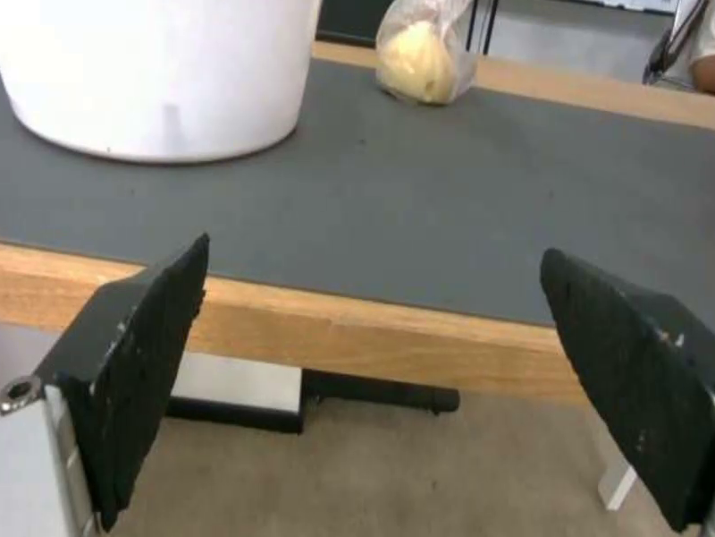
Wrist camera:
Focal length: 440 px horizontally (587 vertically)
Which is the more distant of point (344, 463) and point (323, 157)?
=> Point (344, 463)
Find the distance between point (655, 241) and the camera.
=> 30.4 centimeters
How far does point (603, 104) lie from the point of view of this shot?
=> 60.8 centimeters
